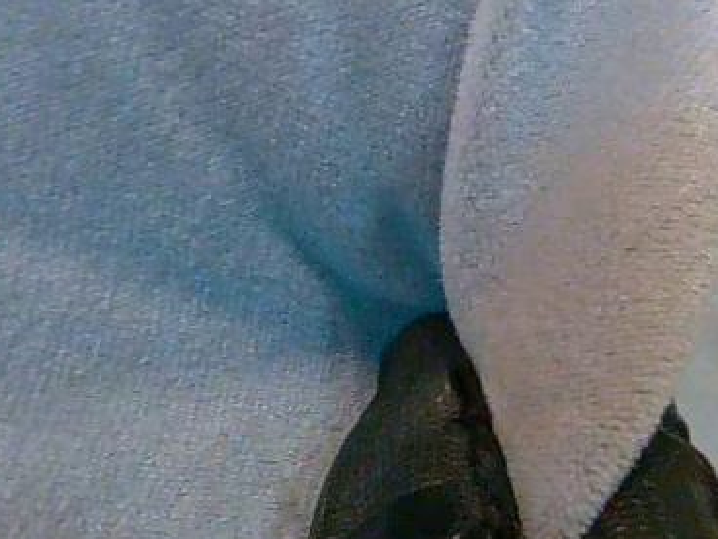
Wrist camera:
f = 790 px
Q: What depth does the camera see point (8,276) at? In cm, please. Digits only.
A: 8.2
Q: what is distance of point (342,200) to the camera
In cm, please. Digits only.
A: 8.6
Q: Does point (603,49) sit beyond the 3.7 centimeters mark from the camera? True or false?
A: true
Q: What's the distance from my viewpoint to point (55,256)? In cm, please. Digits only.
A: 8.4
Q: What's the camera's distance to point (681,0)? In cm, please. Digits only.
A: 7.2
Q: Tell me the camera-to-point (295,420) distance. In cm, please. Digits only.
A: 9.0
